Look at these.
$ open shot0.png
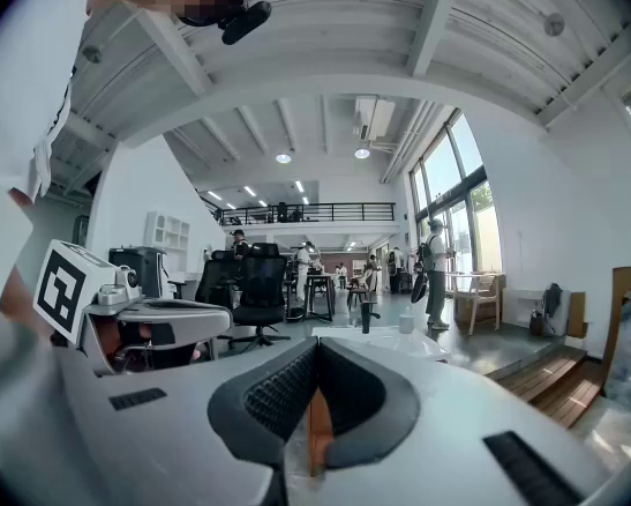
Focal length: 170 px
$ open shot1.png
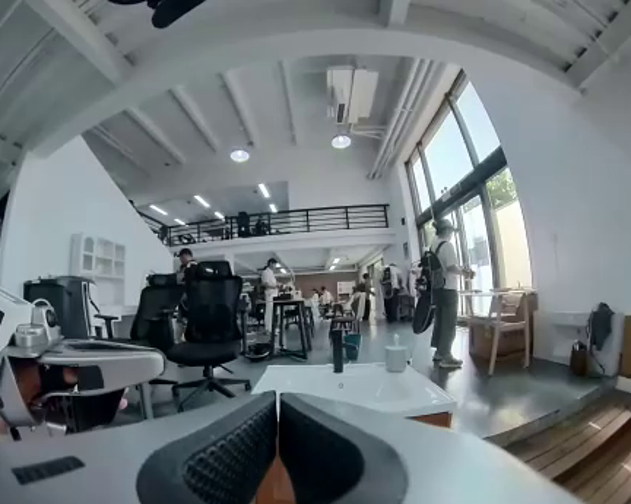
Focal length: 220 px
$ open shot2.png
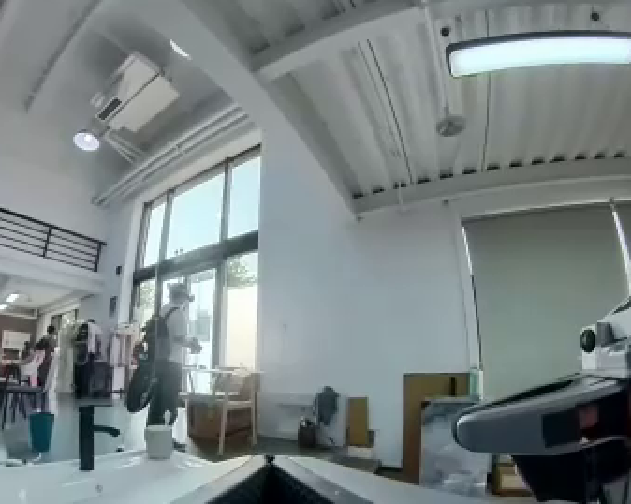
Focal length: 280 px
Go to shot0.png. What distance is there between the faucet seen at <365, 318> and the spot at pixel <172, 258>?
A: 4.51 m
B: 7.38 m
A
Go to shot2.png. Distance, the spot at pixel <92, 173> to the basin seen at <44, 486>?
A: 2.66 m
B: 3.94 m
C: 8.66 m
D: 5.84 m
C
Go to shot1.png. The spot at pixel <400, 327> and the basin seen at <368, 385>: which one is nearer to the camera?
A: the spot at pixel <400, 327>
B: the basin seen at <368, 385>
B
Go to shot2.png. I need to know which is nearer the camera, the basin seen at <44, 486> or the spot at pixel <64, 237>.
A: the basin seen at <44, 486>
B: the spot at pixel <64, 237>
A
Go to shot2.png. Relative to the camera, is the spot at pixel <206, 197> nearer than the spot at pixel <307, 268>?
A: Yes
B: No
B
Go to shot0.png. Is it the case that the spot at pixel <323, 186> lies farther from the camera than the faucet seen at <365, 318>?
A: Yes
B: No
A
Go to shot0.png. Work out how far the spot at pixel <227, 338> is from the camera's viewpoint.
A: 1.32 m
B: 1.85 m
B
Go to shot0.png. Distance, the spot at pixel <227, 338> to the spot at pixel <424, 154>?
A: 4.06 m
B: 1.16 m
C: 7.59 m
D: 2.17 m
C
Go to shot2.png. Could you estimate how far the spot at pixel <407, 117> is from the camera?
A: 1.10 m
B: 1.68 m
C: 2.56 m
C
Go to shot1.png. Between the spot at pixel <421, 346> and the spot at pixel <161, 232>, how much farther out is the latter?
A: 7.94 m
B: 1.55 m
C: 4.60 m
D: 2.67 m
C
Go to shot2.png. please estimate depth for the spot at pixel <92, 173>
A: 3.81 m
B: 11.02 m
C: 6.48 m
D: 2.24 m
C
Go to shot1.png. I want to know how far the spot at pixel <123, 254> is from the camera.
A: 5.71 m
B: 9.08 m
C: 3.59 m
C
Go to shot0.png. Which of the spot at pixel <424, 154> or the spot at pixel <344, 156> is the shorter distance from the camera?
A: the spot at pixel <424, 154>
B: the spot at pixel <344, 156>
A
